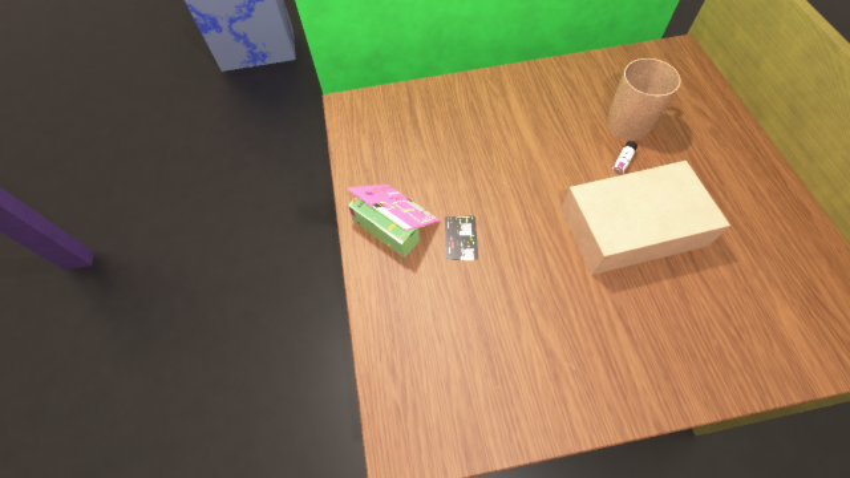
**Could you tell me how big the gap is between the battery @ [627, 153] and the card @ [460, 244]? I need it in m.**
0.273

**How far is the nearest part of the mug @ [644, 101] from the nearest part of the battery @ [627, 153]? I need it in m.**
0.016

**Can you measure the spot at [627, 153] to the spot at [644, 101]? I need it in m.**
0.095

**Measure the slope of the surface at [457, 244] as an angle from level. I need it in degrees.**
0

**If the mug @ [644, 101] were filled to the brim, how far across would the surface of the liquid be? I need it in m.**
0.090

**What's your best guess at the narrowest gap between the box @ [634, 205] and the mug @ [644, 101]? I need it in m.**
0.105

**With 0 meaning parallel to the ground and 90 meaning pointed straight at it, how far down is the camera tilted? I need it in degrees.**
61

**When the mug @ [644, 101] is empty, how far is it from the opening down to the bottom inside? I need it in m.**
0.116

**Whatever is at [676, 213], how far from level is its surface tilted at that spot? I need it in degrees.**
0

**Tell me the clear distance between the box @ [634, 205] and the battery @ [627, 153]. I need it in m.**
0.038

